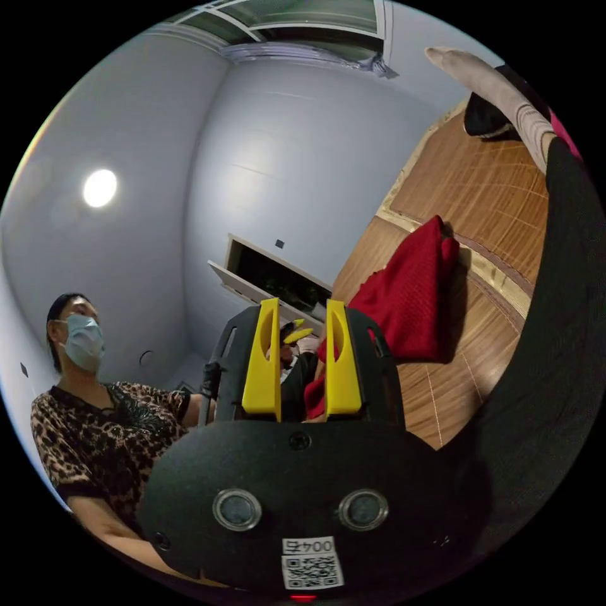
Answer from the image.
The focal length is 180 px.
> Estimate how far from the lens pixel (274, 429) is.
4.7 cm
> i need the depth for pixel (292, 451)
4.2 cm
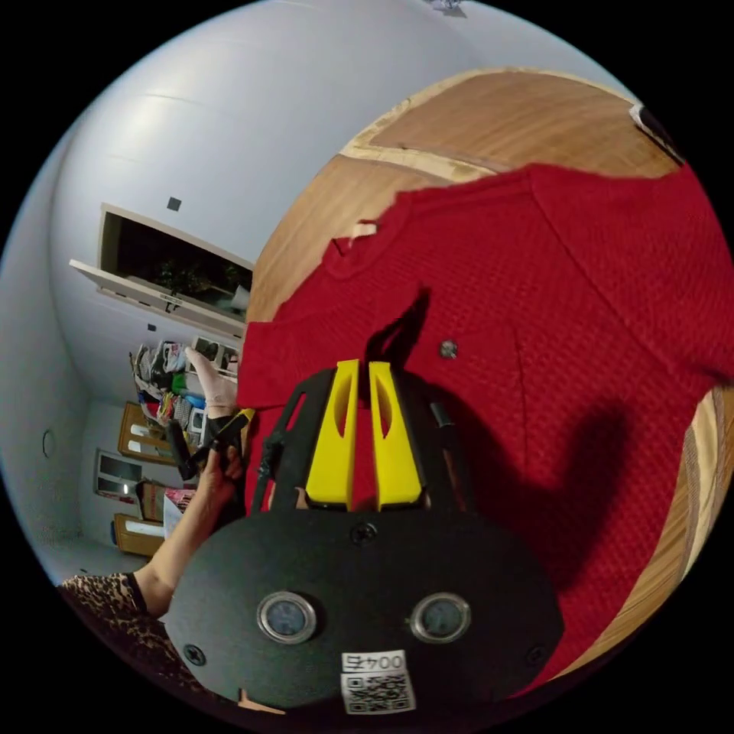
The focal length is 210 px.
> Estimate how far from the lens pixel (366, 259) is.
28.0 cm
> i need the depth for pixel (297, 207)
80.6 cm
